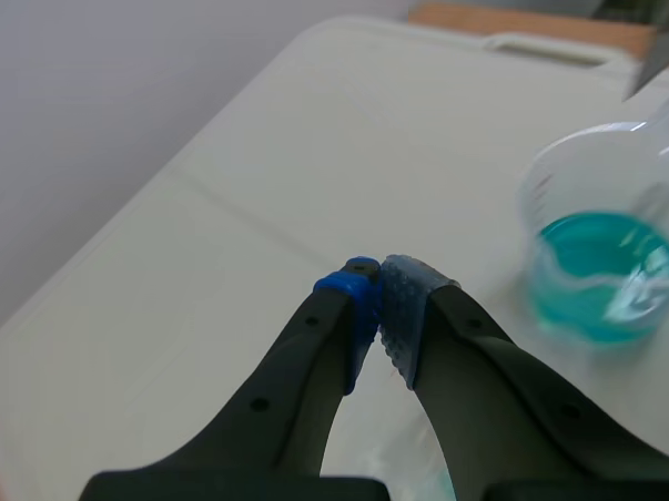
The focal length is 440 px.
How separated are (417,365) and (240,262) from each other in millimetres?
273

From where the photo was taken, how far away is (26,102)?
479mm

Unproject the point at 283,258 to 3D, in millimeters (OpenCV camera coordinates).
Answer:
(-41, 7, 352)

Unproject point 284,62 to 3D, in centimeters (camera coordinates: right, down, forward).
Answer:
(-5.8, -21.8, 50.9)

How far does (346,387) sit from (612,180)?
0.718 ft

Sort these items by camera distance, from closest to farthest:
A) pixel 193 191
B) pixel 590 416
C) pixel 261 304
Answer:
1. pixel 590 416
2. pixel 261 304
3. pixel 193 191

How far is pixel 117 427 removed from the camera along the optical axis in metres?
0.32

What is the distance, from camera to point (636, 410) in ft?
0.73

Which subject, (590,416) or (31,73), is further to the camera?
(31,73)

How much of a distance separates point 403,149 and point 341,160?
5.6cm

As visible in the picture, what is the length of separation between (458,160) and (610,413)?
20.9 cm

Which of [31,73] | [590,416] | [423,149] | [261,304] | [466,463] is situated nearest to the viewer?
[590,416]

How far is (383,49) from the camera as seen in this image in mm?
466

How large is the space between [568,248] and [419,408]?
0.438ft

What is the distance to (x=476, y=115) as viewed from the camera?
37.2 centimetres

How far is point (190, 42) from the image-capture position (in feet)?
1.93

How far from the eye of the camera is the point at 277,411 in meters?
0.07

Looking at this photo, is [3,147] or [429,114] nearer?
[429,114]

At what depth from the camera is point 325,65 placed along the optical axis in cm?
47.9

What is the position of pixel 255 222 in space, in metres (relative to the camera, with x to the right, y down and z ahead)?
(-0.069, -0.025, 0.385)

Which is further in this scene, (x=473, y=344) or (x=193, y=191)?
(x=193, y=191)

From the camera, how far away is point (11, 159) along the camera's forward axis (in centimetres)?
48.8

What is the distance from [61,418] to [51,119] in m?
0.35
